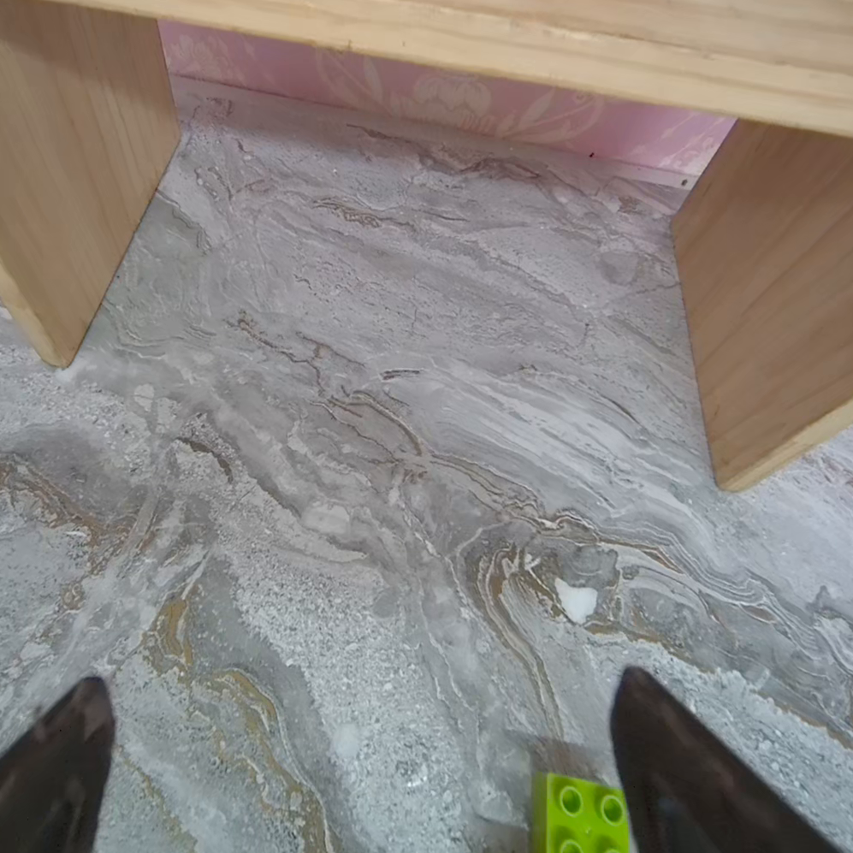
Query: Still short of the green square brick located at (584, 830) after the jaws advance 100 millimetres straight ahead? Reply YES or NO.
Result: NO
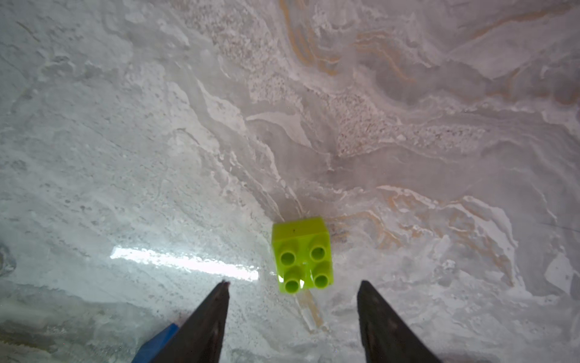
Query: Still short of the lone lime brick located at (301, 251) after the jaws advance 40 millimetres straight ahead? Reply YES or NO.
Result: NO
